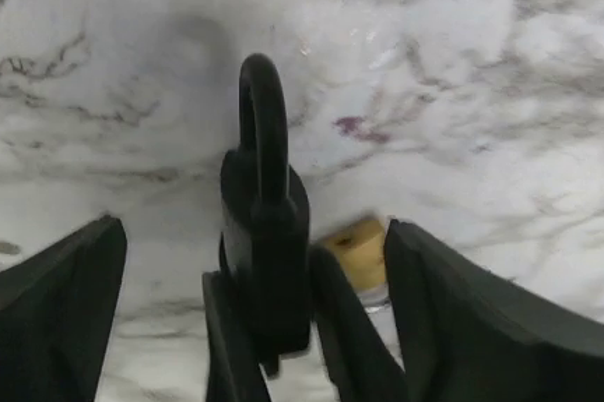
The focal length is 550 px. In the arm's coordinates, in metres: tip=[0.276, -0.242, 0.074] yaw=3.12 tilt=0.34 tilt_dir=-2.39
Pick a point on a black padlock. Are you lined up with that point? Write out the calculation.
Black padlock: pixel (264, 243)
Spot straight below the gripper: (246, 211)
Gap right in the picture ≈ 0.003 m
Gap up in the picture ≈ -0.006 m
Picture right, in the arm's axes = (cos(yaw), sin(yaw)) = (cos(3.12), sin(3.12)) = (-1.000, 0.022)
Picture up, in the arm's axes = (-sin(yaw), cos(yaw)) = (-0.022, -1.000)
Move = gap right × picture right + gap up × picture up = 0.003 × (-1.000, 0.022) + (-0.006) × (-0.022, -1.000) = (-0.003, 0.006) m
New position = tip + move = (0.276, -0.242) + (-0.003, 0.006) = (0.273, -0.236) m
Distance to move = √((-0.003)² + 0.006²) = 0.007 m
Lined up (within 0.02 m)? 0.007 < 0.02, so yes
